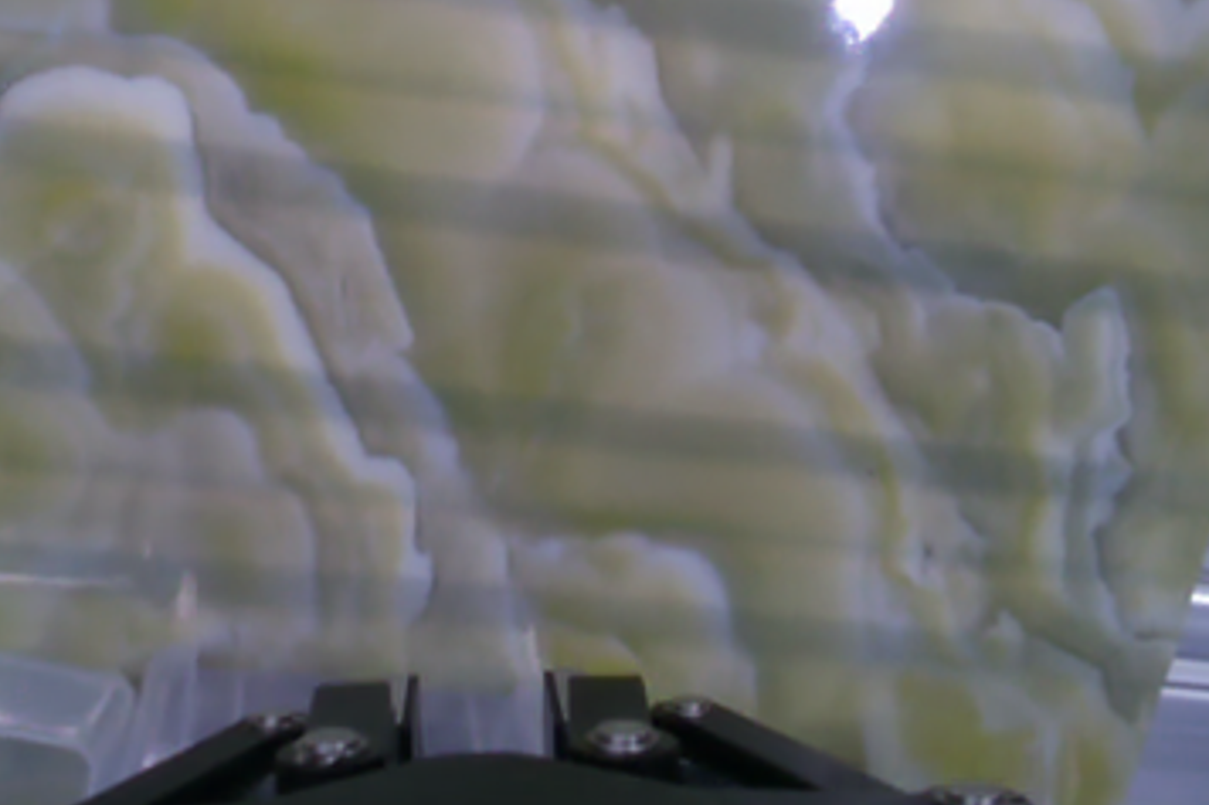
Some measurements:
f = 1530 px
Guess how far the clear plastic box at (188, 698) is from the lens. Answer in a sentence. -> The camera is 298 millimeters from the clear plastic box at (188, 698).
